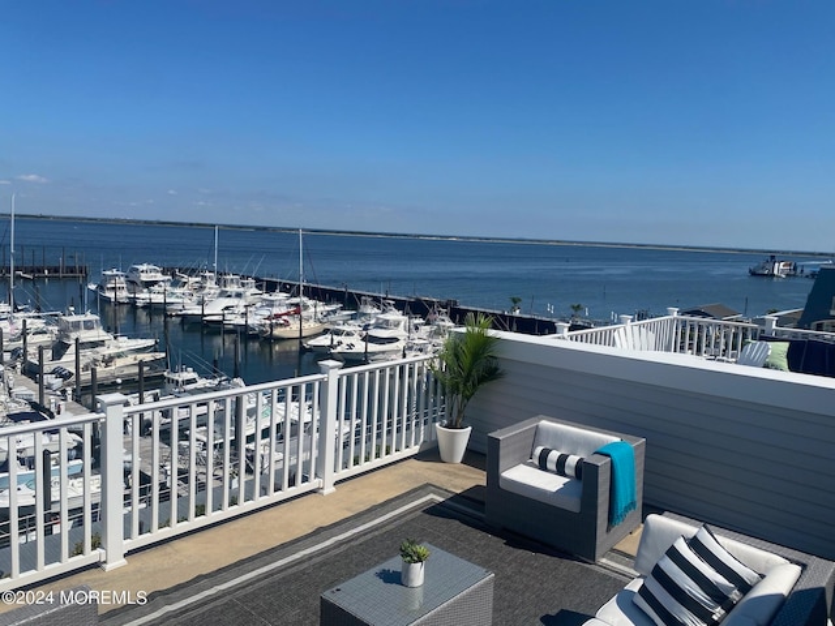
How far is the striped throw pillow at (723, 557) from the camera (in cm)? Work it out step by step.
Edges: (694, 534), (752, 587)
Physical size ≈ 29.7 cm
Size in pixels = √((752 - 694)² + (587 - 534)²) = 79 px
Focal length ≈ 600 px
Distance = focal length × physical size / size in pixels = 600 × 29.7 / 79 = 225.6 cm
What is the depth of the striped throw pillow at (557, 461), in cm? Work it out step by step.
Edges: (532, 455), (582, 469)
Physical size ≈ 32.4 cm
Size in pixels = √((582 - 532)² + (469 - 455)²) = 52 px
Distance = focal length × physical size / size in pixels = 600 × 32.4 / 52 = 373.8 cm
